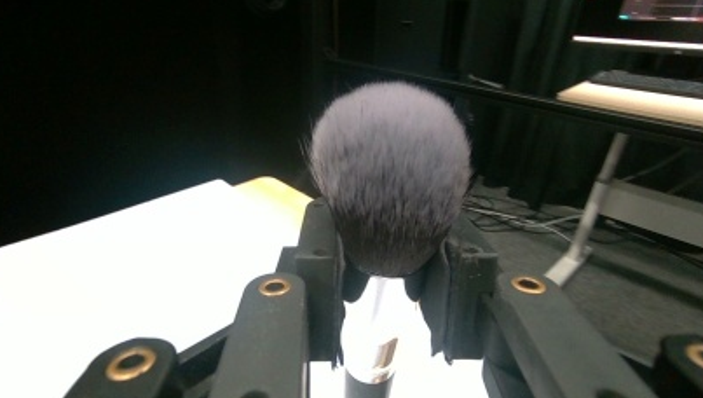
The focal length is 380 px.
Checking: how far is the spot at (327, 377) from my camera right now? A rough figure will do.
339 millimetres

Does the spot at (170, 262) sit beyond the 700 millimetres mark from the camera?
No

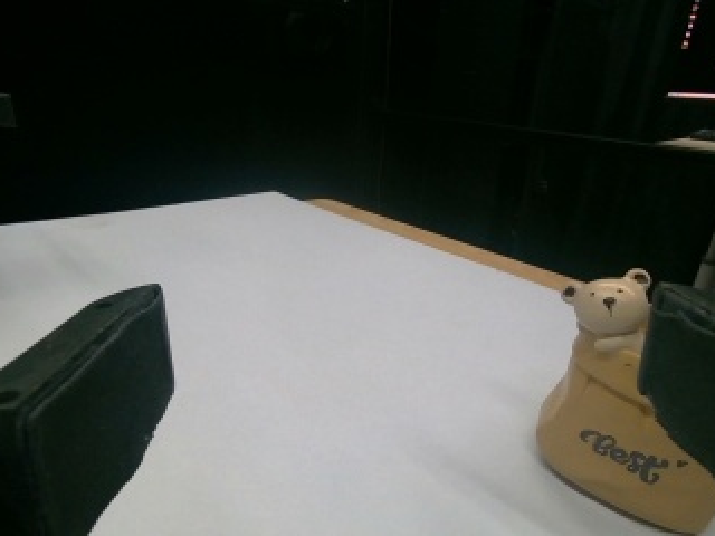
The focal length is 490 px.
Checking: how far is the pot near (628, 445) from my camera right now? A rough figure will do.
204 millimetres

Does the spot at (566, 445) sit beyond the 500 millimetres mark from the camera?
No

